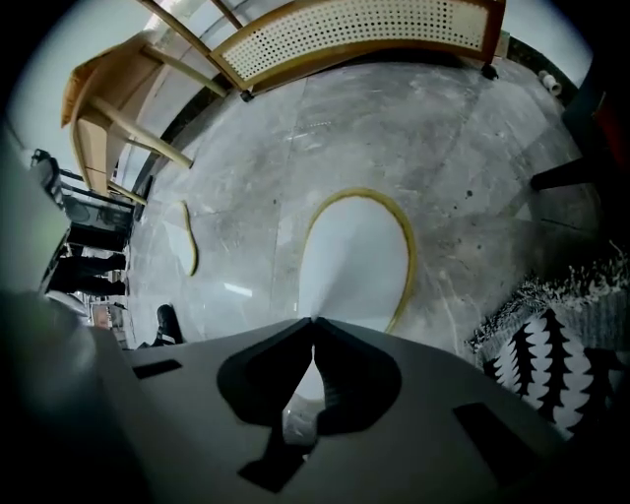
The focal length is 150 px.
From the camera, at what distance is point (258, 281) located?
0.727 ft

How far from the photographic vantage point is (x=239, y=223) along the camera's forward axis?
0.25 meters

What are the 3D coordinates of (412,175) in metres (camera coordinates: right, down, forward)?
(0.123, -0.092, 0.158)

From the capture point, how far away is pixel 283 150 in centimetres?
23.8

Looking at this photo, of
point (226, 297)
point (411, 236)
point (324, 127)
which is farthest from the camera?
point (226, 297)

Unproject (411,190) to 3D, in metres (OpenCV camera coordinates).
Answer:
(0.118, -0.071, 0.158)

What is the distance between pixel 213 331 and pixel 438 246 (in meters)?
0.41

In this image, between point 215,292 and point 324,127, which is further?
point 215,292

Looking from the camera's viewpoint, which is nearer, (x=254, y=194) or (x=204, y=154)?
(x=254, y=194)

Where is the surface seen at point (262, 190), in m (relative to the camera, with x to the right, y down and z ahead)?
(-0.092, -0.100, 0.242)

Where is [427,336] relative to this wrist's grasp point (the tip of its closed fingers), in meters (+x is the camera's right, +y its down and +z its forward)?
(0.135, 0.048, 0.026)

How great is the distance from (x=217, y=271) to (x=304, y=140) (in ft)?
0.96

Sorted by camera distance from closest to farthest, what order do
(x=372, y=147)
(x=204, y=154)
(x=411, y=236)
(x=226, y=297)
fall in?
1. (x=411, y=236)
2. (x=372, y=147)
3. (x=226, y=297)
4. (x=204, y=154)

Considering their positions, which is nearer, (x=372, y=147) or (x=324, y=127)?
(x=372, y=147)

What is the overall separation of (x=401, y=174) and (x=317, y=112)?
203 millimetres

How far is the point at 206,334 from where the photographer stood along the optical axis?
263mm

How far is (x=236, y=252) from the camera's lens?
0.807 ft

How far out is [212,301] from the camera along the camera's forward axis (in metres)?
0.26

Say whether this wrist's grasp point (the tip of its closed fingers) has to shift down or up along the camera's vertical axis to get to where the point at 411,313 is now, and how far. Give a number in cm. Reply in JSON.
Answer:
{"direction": "down", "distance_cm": 2.1}

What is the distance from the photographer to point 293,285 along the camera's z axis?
19.9 cm

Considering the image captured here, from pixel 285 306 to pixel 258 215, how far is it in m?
0.15

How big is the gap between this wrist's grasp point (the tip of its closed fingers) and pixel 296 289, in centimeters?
9.2

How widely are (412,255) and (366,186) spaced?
0.10m

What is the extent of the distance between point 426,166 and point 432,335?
206mm

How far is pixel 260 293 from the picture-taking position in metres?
0.22

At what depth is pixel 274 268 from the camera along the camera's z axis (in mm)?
213

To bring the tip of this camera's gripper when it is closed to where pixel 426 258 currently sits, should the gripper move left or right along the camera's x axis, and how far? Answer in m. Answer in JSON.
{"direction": "right", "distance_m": 0.131}
